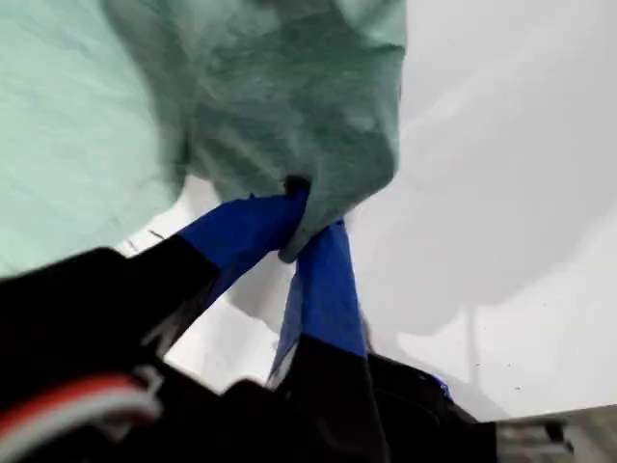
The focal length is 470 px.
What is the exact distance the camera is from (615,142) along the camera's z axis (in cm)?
12.6

